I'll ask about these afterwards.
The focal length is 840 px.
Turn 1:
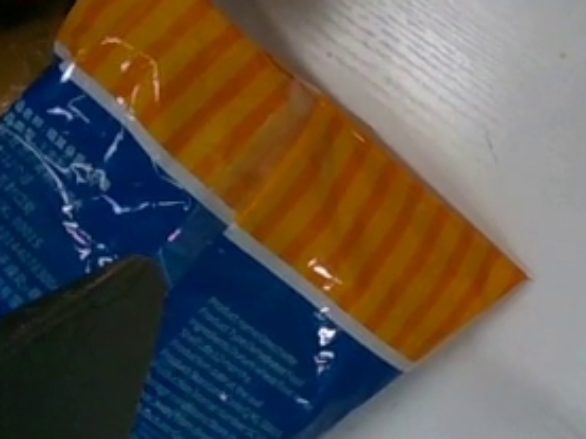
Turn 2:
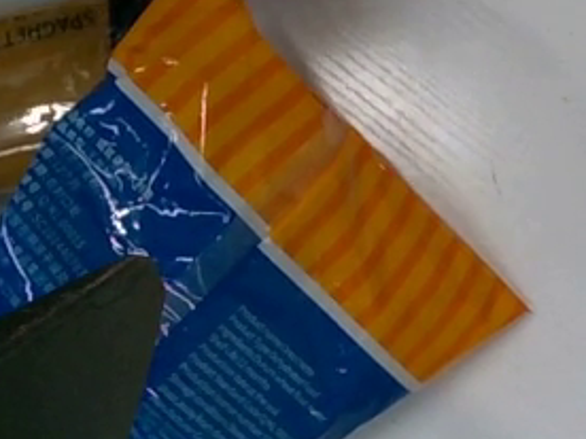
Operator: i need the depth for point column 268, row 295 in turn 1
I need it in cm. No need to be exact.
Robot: It's about 28 cm away.
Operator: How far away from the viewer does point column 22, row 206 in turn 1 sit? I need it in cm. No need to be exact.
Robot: 27 cm.
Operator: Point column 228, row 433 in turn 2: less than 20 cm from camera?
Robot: No.
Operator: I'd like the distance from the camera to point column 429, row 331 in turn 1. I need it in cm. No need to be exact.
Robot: Estimated at 29 cm.
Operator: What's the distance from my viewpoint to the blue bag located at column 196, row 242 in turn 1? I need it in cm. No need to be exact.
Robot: It's 27 cm away.
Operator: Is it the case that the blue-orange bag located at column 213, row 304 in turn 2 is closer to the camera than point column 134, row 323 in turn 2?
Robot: No.
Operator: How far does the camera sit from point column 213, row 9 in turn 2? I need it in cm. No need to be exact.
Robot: Roughly 30 cm.
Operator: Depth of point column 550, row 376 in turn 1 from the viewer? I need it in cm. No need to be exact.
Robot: Point column 550, row 376 in turn 1 sits about 30 cm away.
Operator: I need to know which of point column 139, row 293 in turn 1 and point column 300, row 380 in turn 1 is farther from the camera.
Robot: It would be point column 300, row 380 in turn 1.
